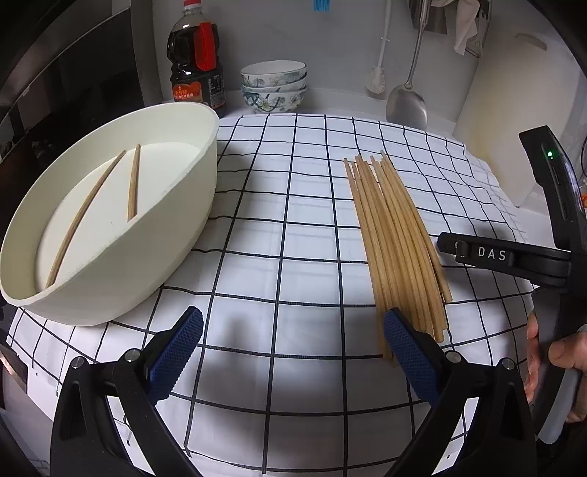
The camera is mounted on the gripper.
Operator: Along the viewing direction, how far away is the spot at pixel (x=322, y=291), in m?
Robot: 0.164 m.
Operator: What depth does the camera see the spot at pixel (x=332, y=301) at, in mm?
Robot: 160 mm.
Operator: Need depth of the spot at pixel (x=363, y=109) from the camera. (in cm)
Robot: 41.3 cm.
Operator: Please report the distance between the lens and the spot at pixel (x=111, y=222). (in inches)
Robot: 6.5 in.
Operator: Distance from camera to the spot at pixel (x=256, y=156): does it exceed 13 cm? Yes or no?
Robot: Yes.
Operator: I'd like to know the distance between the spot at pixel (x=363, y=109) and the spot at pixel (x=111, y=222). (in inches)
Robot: 19.5 in.
